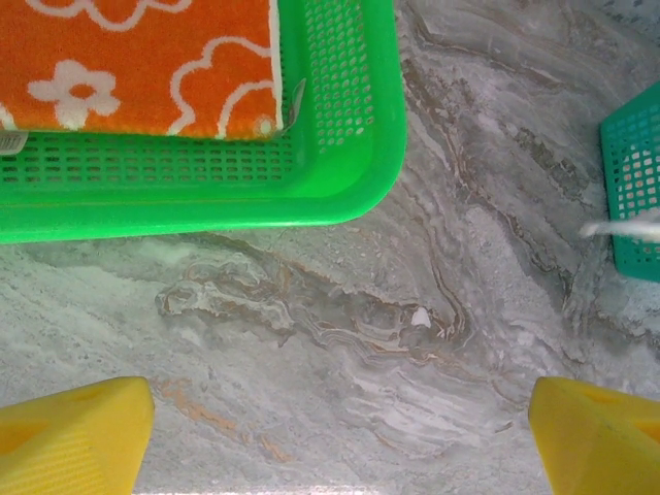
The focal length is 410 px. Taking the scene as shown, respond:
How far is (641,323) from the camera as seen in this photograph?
19.64 inches

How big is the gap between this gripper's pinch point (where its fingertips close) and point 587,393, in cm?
5.1

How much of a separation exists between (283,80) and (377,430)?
1.003ft

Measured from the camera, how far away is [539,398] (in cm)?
9.1

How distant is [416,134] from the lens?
1.278 ft

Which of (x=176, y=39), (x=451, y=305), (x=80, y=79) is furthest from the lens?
(x=451, y=305)

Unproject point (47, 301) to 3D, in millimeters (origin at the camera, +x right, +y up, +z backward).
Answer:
(-189, -35, -264)

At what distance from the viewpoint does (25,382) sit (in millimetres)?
255

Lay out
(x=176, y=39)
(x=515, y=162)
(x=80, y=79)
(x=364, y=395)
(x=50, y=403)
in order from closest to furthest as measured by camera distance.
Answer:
(x=50, y=403), (x=80, y=79), (x=176, y=39), (x=364, y=395), (x=515, y=162)

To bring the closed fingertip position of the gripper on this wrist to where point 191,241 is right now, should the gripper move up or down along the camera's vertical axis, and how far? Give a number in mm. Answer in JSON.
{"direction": "up", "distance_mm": 40}

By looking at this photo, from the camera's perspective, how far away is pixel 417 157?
38.8cm

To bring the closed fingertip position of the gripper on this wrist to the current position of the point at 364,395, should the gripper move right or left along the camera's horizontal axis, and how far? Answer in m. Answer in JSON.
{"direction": "right", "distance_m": 0.024}

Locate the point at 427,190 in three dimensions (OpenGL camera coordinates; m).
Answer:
(0.089, 0.056, -0.389)

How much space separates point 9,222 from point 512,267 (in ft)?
1.354

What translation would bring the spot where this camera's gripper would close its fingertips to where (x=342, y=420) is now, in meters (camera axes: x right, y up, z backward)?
(0.005, -0.109, -0.244)

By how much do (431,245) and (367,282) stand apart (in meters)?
0.077

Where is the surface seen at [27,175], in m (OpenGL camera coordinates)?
(-0.200, 0.047, -0.260)

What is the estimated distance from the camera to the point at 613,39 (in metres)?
0.524

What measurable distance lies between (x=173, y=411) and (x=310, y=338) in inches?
4.48

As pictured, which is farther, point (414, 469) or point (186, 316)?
point (414, 469)

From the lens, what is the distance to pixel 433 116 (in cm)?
39.9

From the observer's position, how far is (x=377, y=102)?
26.8 centimetres

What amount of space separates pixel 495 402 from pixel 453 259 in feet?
0.492

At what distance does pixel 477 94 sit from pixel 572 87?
154 millimetres

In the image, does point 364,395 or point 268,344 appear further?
point 364,395

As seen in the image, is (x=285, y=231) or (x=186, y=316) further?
(x=285, y=231)

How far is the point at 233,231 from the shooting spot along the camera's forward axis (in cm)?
31.5
